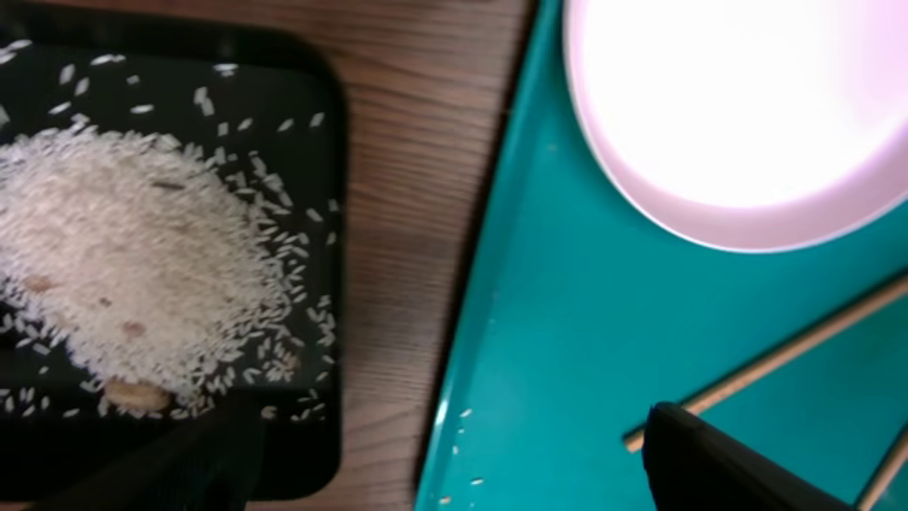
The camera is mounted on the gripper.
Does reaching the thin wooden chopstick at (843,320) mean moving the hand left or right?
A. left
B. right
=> B
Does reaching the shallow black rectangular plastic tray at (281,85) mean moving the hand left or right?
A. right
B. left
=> B
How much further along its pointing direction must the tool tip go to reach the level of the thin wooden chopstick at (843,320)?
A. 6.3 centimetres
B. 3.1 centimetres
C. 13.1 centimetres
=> C
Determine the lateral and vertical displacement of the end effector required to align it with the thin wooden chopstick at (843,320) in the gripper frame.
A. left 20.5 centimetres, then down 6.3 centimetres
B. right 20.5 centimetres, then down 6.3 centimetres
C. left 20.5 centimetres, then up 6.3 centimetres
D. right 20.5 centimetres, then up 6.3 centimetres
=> B
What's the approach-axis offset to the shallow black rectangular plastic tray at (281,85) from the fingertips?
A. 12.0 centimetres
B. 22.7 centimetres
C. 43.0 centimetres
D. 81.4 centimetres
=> A
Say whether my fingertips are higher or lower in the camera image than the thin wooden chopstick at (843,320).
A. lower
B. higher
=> A
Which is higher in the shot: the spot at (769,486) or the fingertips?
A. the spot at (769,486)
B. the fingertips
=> B
